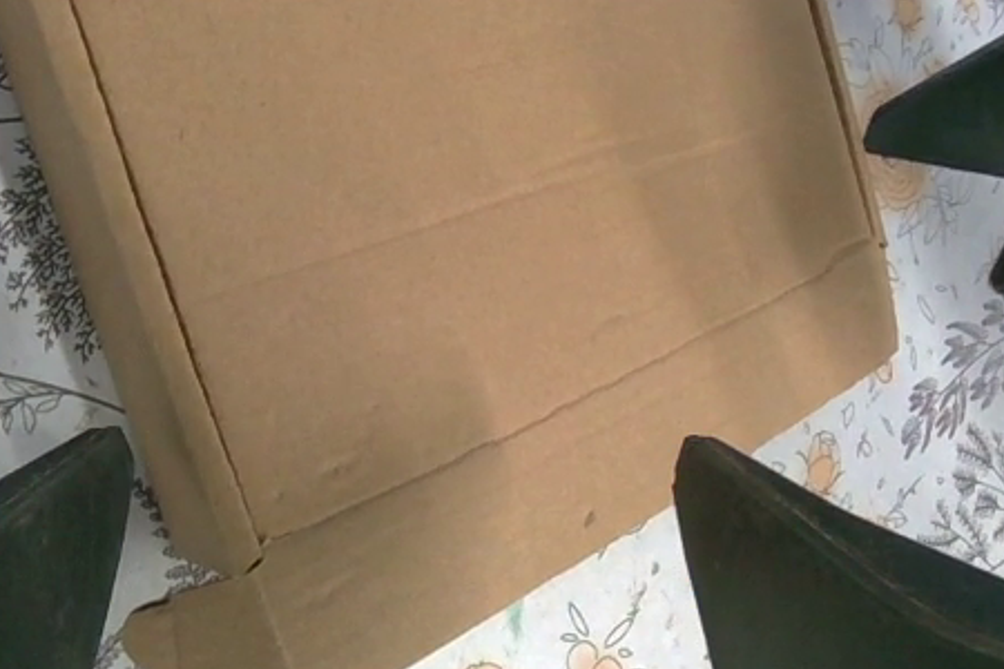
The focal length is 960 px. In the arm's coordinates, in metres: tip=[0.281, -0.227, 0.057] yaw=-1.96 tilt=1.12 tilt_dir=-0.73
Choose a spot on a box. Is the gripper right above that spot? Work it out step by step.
Box: at (413, 32)
Going straight down, the gripper lands at: (350, 455)
Gap right in the image ≈ 0.010 m
Gap up in the image ≈ 0.079 m
Image right, in the arm's axes = (cos(yaw), sin(yaw)) = (cos(-1.96), sin(-1.96)) = (-0.379, -0.925)
Image up, in the arm's axes = (-sin(yaw), cos(yaw)) = (0.925, -0.379)
Move = gap right · image right + gap up · image up = 0.010 · (-0.379, -0.925) + 0.079 · (0.925, -0.379) = (0.069, -0.039) m
New position = tip + move = (0.281, -0.227) + (0.069, -0.039) = (0.350, -0.266) m
Distance to move = √(0.069² + (-0.039)²) = 0.079 m
Lined up (within 0.02 m)? 0.079 ≥ 0.02, so no
